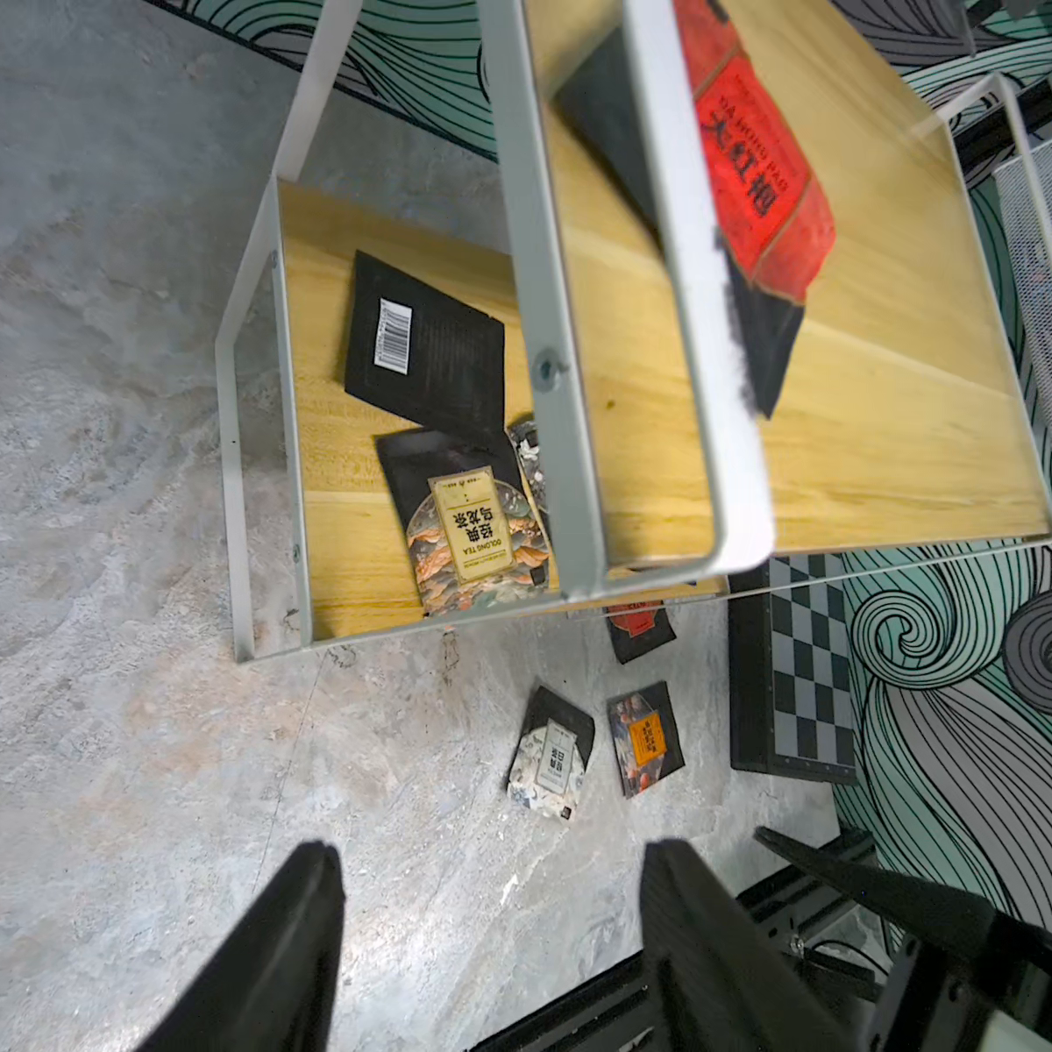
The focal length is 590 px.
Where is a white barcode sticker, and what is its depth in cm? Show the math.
Location: (394, 316)
Edges: (390, 369), (397, 303)
Size in pixels = sqrt((397 - 390)^2 + (369 - 303)^2) = 66 px
True size: about 3.4 cm
Distance = focal length * true size / size in pixels = 590 * 3.4 / 66 = 30.4 cm
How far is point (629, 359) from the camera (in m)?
0.112
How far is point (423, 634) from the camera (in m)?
0.448
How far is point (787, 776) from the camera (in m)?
0.616
